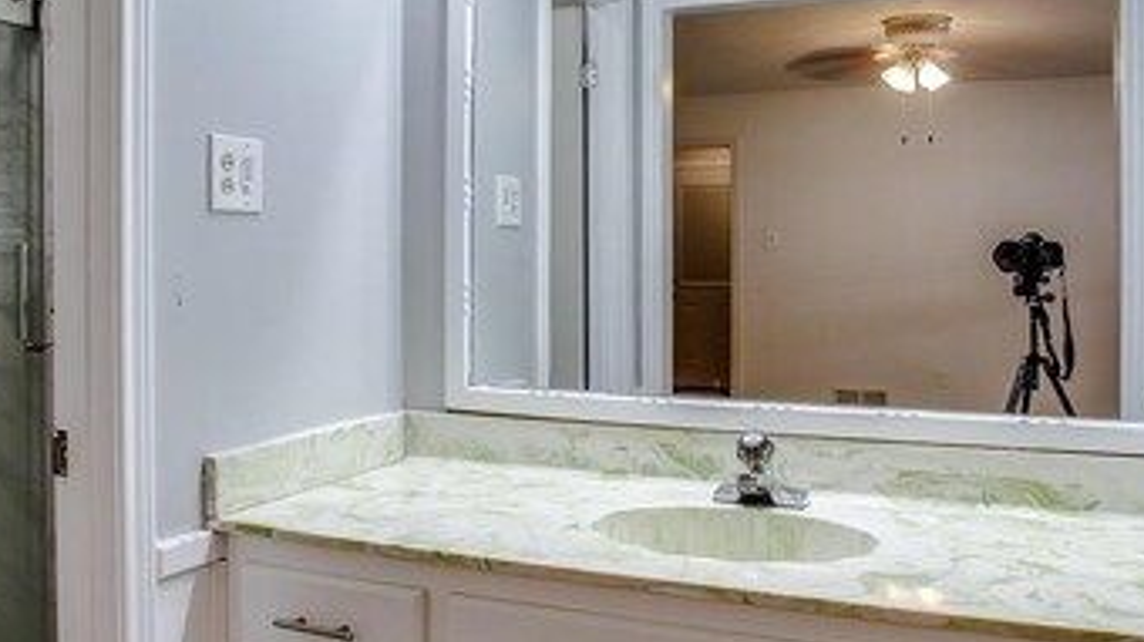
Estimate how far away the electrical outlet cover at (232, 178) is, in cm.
171.2
